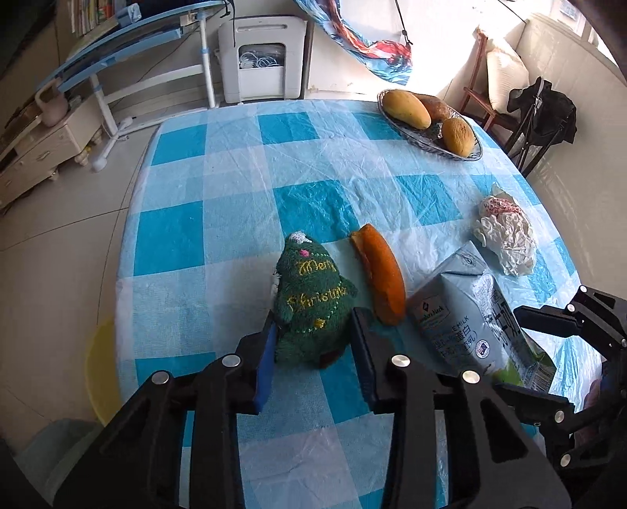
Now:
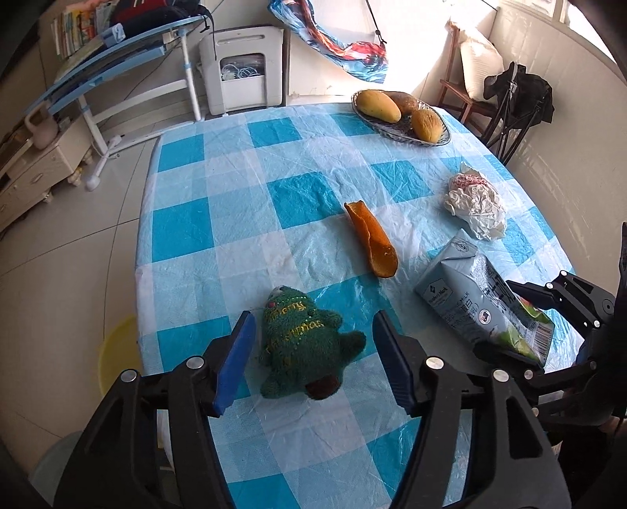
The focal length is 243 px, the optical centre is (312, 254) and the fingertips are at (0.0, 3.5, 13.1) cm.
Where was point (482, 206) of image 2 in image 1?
[515, 239]
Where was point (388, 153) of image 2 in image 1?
[415, 164]
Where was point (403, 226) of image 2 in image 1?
[428, 256]
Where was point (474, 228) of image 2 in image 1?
[503, 262]
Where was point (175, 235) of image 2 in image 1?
[161, 245]
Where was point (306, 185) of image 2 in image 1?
[320, 196]
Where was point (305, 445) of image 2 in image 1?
[293, 496]
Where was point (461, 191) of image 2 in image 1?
[494, 219]
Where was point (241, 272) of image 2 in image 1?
[233, 301]
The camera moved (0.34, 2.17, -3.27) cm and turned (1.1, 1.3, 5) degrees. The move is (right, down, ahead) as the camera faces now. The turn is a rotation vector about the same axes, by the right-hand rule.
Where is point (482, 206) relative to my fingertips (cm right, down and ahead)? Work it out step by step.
Match in image 1: (515, 239)
Lens distortion: too large to triangulate
Estimated depth ≈ 18.9 cm
Right of the camera ≈ 16.5 cm
Down from the camera ≈ -4.6 cm
Offset = (right, down, depth) − fingertips = (16.5, -4.6, 18.9) − (0.0, 3.5, 13.1) = (16.5, -8.1, 5.8) cm
If I closed now, would that point be between the fingertips? no
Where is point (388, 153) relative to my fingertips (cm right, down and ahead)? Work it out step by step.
Match in image 1: (415, 164)
Lens distortion: too large to triangulate
Estimated depth ≈ 25.6 cm
Right of the camera ≈ 8.9 cm
Down from the camera ≈ -11.7 cm
Offset = (right, down, depth) − fingertips = (8.9, -11.7, 25.6) − (0.0, 3.5, 13.1) = (8.9, -15.2, 12.5) cm
If I closed now, would that point be between the fingertips? no
